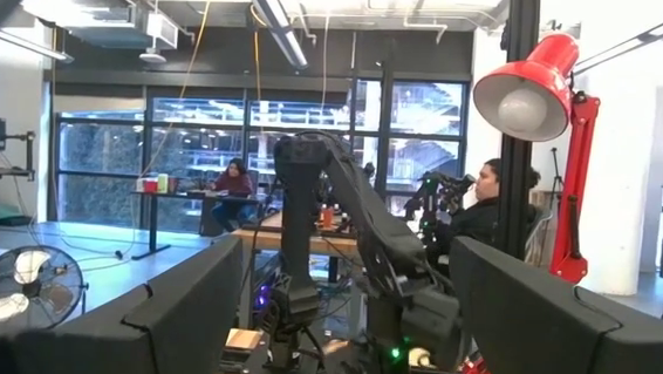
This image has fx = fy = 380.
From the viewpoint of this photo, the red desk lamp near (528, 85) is 48 centimetres away.
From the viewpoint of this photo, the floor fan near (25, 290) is 237 centimetres away.
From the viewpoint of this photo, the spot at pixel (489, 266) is 9 centimetres away.
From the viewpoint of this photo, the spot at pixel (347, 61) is 464 centimetres away.
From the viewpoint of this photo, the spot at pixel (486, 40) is 452 centimetres away.
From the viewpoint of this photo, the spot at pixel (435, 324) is 43 centimetres away.
